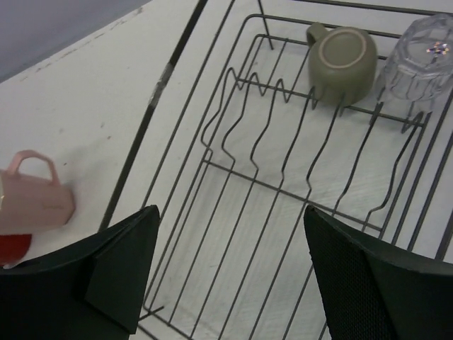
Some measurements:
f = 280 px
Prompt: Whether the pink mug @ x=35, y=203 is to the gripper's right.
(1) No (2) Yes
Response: 1

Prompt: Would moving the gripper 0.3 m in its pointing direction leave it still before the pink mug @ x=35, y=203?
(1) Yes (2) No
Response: 2

